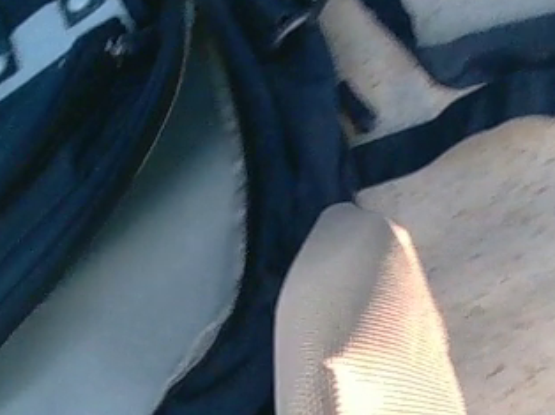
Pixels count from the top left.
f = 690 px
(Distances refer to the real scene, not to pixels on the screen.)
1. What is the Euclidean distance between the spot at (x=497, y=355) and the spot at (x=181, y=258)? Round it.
0.14 meters.
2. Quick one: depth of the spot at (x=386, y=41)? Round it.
0.36 meters.
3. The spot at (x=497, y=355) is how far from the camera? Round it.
0.28 meters.
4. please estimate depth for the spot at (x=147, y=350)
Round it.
0.30 meters.
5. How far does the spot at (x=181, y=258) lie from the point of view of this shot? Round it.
0.30 meters.
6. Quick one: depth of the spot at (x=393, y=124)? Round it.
0.34 meters.
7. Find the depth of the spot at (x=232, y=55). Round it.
0.31 meters.
